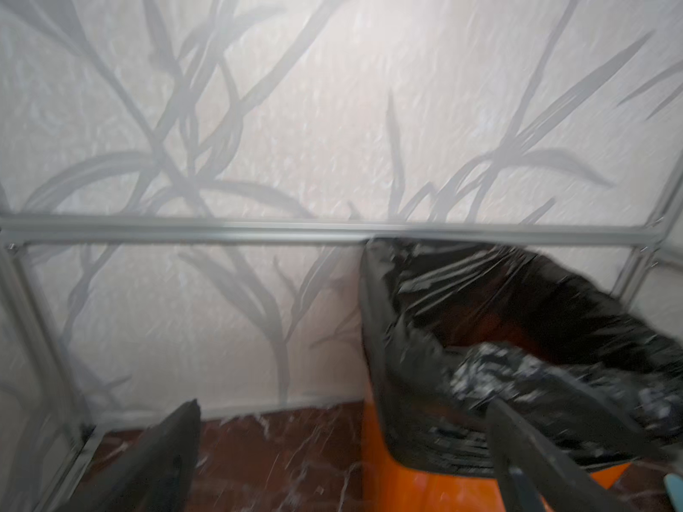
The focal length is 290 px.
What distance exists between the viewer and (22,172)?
1.301 feet

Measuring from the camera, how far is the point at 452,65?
446 mm

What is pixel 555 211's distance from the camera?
591 millimetres

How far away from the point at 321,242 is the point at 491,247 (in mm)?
290

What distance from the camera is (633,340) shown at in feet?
1.00

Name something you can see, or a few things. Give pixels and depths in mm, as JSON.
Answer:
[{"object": "bin", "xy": [421, 483], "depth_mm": 298}]

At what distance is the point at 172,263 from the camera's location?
487 mm

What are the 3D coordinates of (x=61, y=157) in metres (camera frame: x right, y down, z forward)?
(-0.389, -0.128, 0.399)

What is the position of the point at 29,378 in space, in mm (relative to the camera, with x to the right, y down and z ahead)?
(-514, 188, 474)

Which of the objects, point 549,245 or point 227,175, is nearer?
point 227,175

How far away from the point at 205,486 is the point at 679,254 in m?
1.01

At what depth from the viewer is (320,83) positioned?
0.42 m

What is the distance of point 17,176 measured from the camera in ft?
1.30

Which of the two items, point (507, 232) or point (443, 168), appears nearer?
point (443, 168)

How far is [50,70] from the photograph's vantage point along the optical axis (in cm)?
36.1

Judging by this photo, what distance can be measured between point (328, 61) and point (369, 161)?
0.15 m

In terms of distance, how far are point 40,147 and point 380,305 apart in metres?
0.49

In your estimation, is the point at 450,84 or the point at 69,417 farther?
the point at 69,417
